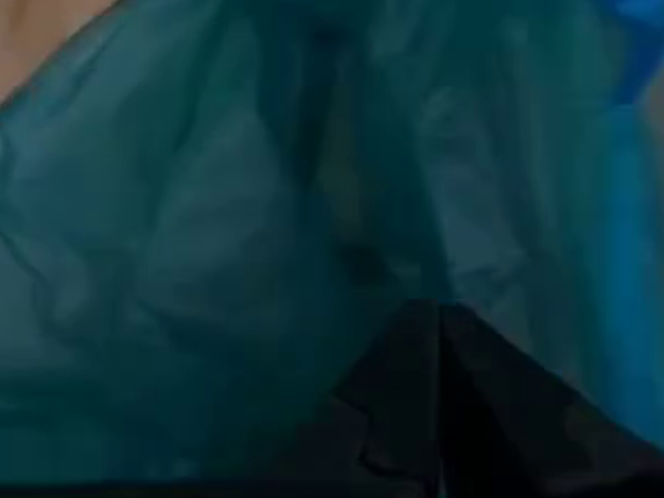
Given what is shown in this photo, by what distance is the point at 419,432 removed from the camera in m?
0.066

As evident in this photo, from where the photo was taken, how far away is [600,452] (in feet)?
0.203

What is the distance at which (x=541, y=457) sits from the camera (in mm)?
62

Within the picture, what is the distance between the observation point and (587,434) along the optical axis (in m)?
0.065

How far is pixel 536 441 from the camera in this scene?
64 millimetres

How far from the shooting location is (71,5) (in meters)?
0.546
